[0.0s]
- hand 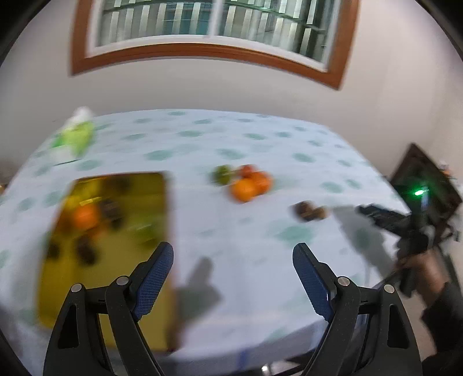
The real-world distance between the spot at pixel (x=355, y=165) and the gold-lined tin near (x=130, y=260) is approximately 0.681 metres.
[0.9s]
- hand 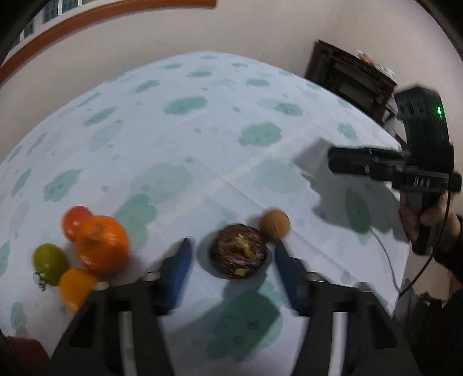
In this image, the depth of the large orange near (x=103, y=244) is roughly 0.087 metres.
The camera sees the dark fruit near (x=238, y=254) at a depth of 0.104 metres.
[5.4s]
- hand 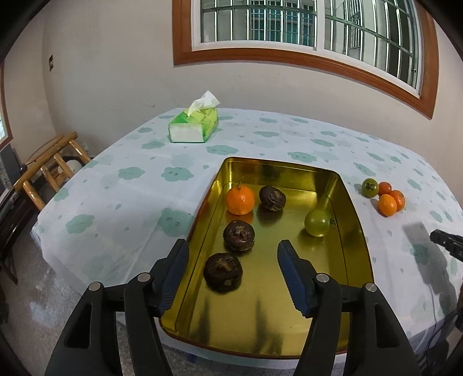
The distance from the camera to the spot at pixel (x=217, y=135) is 0.444 metres.
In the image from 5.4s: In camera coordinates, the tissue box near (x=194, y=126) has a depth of 0.386 metres.
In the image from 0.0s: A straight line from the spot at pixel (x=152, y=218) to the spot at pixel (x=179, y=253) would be 0.071 metres long.
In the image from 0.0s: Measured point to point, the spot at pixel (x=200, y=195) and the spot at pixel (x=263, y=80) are 0.757 metres apart.
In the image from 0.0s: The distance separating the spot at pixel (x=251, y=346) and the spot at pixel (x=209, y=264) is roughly 0.116 metres.
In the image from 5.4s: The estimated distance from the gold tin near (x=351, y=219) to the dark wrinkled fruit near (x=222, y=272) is 0.160 metres.
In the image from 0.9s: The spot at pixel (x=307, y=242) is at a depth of 0.137 metres.
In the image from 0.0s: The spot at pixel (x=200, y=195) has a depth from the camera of 0.297 metres.
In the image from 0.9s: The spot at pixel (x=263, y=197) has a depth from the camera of 0.158 metres.
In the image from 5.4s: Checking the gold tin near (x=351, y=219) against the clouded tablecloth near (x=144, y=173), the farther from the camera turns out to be the clouded tablecloth.
